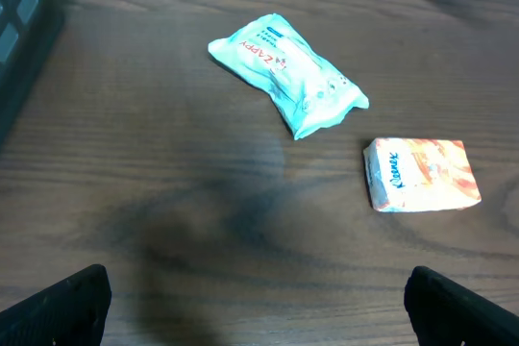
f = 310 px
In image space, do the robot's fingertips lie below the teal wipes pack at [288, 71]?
yep
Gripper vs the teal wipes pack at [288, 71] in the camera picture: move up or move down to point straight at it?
up
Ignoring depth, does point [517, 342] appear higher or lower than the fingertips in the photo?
lower
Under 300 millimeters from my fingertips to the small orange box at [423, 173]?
yep
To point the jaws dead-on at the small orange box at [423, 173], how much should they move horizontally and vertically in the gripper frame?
right by 125 millimeters / down by 28 millimeters
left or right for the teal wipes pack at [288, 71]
right
